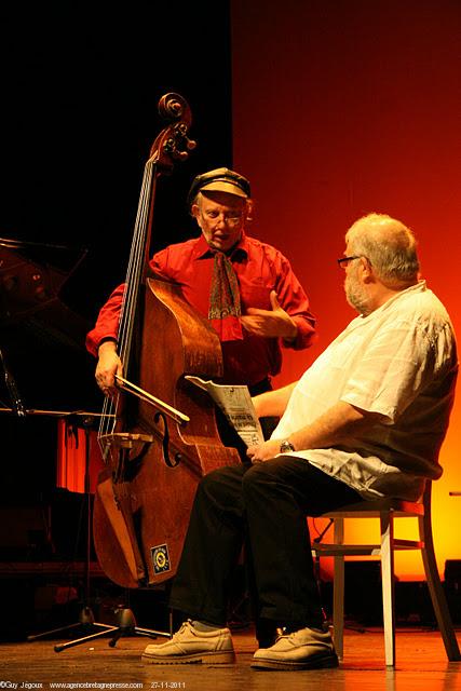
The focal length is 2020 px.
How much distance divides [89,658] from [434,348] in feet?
4.63

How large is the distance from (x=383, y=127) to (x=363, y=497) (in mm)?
6005

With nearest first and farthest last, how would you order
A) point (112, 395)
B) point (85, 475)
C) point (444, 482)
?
point (112, 395), point (85, 475), point (444, 482)

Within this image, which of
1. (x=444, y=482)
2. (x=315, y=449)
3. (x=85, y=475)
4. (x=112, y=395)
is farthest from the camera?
(x=444, y=482)

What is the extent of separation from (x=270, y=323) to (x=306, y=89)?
17.1 feet

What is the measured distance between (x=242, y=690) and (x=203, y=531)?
1.49 meters

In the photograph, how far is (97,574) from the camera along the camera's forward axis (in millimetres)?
9766

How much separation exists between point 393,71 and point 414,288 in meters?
5.67

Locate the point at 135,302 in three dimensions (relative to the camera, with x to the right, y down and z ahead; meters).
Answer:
(-0.30, -0.14, 6.45)

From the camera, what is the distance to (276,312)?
6.47m

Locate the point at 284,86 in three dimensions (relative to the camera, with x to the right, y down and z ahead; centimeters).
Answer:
(31, -147, 1148)

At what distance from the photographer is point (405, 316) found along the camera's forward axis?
17.4ft

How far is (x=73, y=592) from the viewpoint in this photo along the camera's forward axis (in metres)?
10.9

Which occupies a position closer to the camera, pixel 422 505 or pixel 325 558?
pixel 422 505

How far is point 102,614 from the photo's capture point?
392 inches

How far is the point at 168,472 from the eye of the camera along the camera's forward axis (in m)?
5.91

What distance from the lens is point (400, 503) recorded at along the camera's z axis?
211 inches

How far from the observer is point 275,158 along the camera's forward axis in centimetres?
1145

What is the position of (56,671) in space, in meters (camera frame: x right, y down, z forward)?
(-0.42, 0.79, 4.90)

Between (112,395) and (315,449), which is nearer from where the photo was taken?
(315,449)

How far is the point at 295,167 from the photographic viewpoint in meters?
11.4

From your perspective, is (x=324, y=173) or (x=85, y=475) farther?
(x=324, y=173)

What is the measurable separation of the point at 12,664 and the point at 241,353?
1598mm
